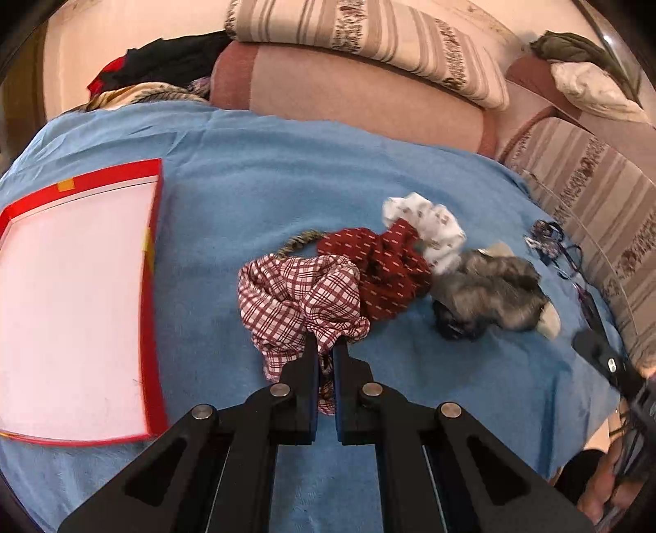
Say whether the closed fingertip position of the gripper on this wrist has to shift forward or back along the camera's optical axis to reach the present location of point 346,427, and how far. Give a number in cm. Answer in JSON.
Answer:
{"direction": "back", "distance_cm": 6.5}

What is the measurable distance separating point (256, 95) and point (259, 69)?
6.6 cm

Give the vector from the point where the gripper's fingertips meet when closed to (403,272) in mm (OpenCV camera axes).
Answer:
(50, -36, 29)

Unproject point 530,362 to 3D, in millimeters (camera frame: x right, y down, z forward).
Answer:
(208, 89, 183)

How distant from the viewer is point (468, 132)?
54.5 cm

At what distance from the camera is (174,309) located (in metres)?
0.15

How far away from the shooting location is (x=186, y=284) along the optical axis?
0.539ft

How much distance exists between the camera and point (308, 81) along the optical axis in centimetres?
43.3

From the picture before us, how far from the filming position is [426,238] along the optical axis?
198 mm

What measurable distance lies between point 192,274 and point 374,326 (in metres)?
0.14

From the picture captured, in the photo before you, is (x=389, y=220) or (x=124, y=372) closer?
(x=124, y=372)

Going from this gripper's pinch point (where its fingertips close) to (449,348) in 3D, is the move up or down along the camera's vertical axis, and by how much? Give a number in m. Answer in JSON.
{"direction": "down", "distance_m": 0.025}

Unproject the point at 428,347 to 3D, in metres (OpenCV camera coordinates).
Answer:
(0.079, 0.056, 0.179)

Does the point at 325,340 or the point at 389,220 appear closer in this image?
the point at 325,340

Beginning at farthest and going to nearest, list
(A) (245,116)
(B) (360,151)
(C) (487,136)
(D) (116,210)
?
(C) (487,136), (A) (245,116), (B) (360,151), (D) (116,210)

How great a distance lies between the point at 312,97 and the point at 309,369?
565 millimetres

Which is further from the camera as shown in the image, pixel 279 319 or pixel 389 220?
pixel 389 220

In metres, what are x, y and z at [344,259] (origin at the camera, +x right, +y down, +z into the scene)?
(0.009, -0.008, 0.123)

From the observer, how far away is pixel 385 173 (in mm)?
324

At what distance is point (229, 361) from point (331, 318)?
0.07m

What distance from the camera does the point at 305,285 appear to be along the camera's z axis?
0.12 m

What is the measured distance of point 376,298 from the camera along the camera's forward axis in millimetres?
159

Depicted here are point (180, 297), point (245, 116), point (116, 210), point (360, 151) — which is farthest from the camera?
point (245, 116)

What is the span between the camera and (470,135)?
1.803 ft

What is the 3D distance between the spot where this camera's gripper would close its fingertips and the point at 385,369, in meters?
0.06

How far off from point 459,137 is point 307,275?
0.69 metres

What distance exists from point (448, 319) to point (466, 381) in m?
0.05
